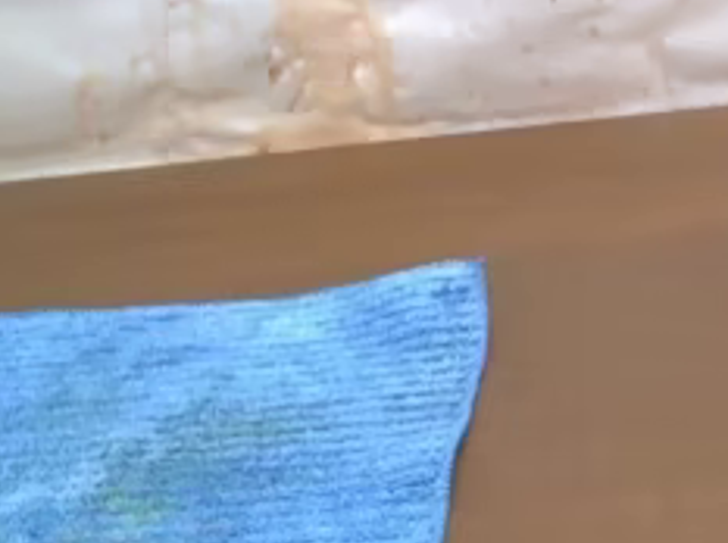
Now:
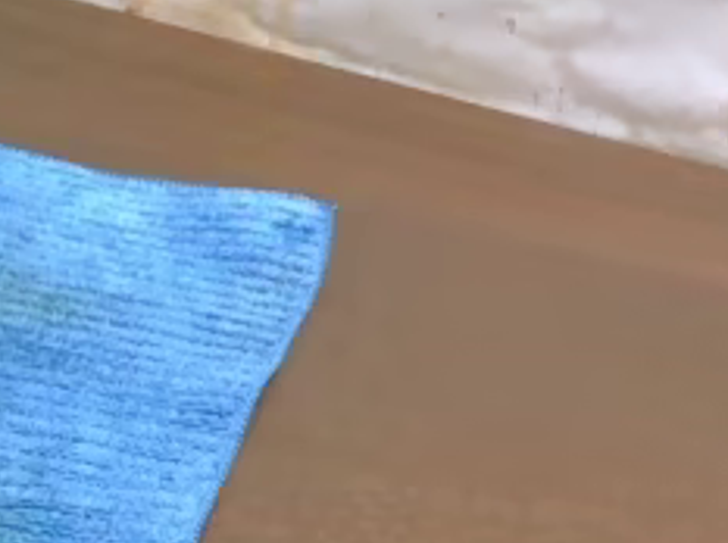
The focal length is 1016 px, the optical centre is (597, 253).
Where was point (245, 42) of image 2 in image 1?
[365, 141]
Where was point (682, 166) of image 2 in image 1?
out of view
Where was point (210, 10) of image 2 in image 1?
[327, 124]
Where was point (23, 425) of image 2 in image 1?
[260, 542]
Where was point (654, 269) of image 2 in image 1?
out of view
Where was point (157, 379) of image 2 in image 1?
[363, 467]
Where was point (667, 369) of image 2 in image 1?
out of view
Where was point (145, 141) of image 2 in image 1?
[301, 261]
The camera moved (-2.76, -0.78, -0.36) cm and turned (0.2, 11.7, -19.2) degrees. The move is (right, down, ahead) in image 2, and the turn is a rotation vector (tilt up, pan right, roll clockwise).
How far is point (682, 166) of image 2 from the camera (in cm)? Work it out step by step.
Same point in image 1: out of view, so can't triangulate
Depth by eye ≈ 62.1 cm
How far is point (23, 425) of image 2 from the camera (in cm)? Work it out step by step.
Same point in image 1: (260, 542)
Lens distortion: small
With the camera's turn undone = (260, 542) rotated by (-0.2, -11.7, 19.2) degrees = (-77, 399)
Parallax in x = -77 − 23 = -100 px
Pixels from centre = -77 − 597 = -674 px
Depth = (focal length × move right − pixels from centre × move ahead) / parallax = (1016 × (-2.76) − (-674) × (-0.36)) / (-100) = (-2804.16 − 242.64) / (-100) = -3046.8 / (-100) = 30.5 cm
